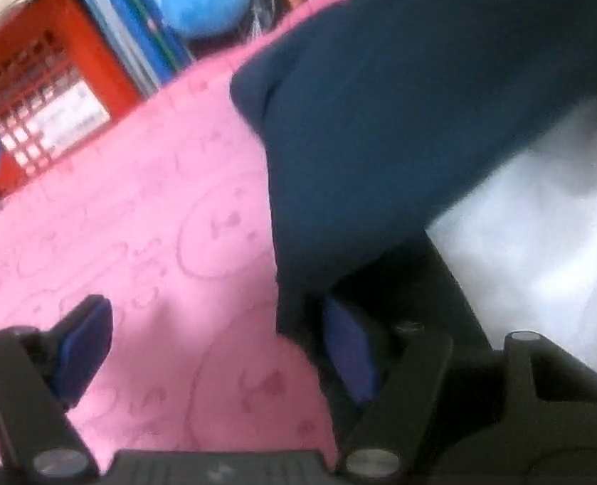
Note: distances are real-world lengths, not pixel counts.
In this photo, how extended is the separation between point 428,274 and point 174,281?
12.1 cm

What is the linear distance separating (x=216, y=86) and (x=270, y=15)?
0.088 m

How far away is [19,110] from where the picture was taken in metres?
0.396

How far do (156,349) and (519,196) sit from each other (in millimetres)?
141

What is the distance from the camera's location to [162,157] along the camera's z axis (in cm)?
32.8

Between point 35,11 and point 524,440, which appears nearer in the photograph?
point 524,440

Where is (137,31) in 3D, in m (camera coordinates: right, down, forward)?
(-0.130, -0.173, 0.400)

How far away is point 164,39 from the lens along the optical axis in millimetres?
410

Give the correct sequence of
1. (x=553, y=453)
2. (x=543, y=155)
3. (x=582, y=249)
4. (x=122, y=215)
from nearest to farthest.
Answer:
1. (x=553, y=453)
2. (x=582, y=249)
3. (x=543, y=155)
4. (x=122, y=215)

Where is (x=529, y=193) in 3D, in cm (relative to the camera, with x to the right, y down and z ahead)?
(7.1, -1.3, 15.2)

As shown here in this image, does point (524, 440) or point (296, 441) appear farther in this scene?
point (296, 441)

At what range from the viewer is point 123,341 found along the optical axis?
211mm

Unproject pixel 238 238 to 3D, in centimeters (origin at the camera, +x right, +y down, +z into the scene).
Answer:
(-2.6, -0.2, 23.0)

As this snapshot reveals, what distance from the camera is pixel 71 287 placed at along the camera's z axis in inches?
10.36

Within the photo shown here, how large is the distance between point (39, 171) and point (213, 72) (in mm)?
180

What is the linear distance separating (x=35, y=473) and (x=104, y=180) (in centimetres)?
31.2

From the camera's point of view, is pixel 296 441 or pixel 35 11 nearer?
pixel 296 441

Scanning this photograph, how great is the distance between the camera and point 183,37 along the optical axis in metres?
0.387

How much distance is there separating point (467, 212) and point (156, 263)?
14.7 centimetres

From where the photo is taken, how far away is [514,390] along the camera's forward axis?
76mm

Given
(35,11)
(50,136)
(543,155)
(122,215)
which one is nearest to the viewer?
(543,155)

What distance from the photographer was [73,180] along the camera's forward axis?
376mm

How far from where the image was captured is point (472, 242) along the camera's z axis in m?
0.149
